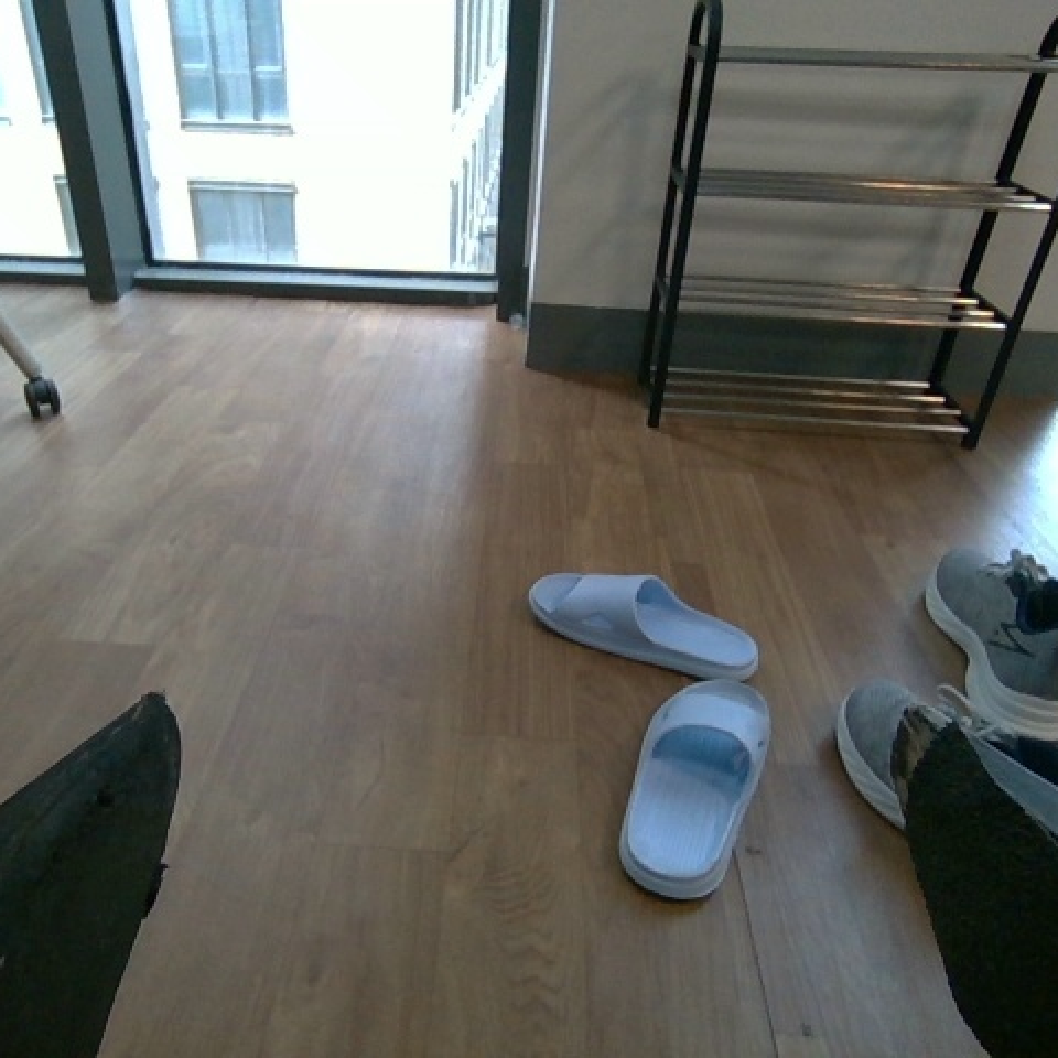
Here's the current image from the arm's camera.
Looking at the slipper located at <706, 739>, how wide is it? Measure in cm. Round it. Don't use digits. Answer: nine centimetres
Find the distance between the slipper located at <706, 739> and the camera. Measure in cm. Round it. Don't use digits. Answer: seventy-three centimetres
